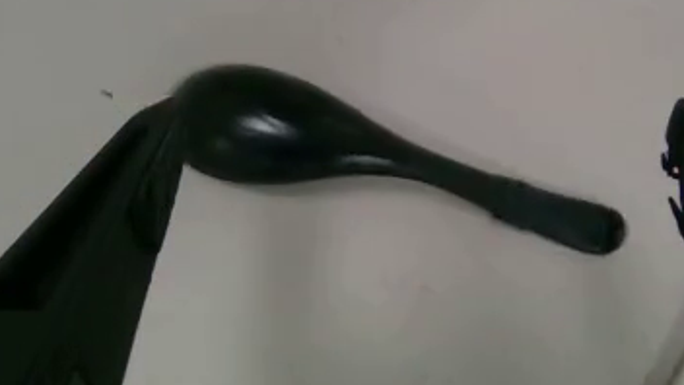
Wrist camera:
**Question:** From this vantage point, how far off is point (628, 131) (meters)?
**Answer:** About 0.247 m.

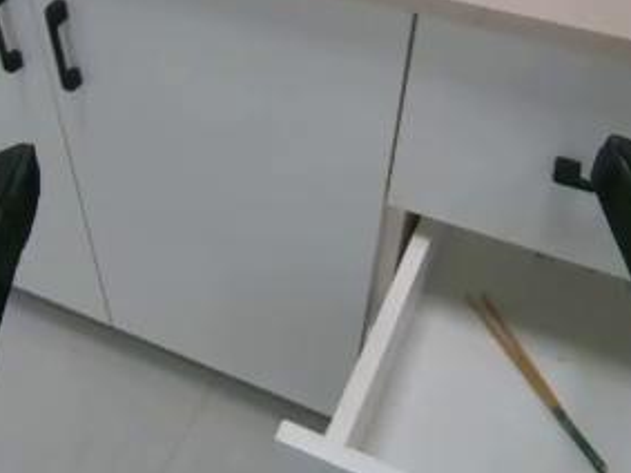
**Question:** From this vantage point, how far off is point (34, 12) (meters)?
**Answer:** About 0.704 m.

